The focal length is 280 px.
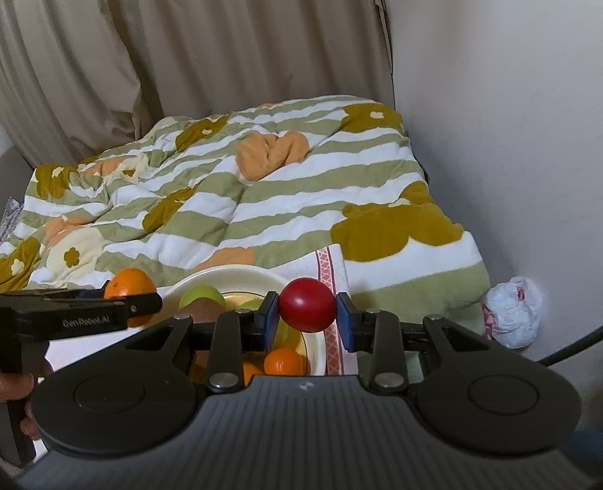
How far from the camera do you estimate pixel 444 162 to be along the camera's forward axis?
802 millimetres

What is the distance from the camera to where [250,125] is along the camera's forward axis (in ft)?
3.080

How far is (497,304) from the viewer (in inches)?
19.22

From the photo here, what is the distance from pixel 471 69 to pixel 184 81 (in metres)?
1.160

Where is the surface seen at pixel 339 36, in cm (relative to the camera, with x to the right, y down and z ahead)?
(15.0, -85.5, 101.1)

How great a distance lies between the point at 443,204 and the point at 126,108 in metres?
1.352

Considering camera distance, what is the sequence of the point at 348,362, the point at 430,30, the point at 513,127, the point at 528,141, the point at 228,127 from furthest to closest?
the point at 228,127 → the point at 430,30 → the point at 513,127 → the point at 528,141 → the point at 348,362

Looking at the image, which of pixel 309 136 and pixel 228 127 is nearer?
pixel 309 136

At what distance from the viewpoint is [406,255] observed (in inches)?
15.88

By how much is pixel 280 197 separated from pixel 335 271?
1.374 feet

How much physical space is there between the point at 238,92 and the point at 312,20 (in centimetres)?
48.2

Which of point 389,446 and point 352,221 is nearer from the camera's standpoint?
point 389,446

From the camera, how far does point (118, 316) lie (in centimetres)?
14.9

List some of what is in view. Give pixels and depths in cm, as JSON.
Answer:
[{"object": "crumpled white bag", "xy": [514, 317], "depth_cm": 45.0}, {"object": "cream bowl", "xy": [241, 273], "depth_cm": 29.0}, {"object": "small mandarin", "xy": [283, 361], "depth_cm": 21.2}, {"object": "red fruit", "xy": [307, 304], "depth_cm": 12.5}]

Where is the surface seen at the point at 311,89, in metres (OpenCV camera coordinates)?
(0.029, -0.669, 1.204)

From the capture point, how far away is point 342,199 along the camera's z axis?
63.2cm

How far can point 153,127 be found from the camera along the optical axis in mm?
1115

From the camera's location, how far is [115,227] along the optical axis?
27.75 inches
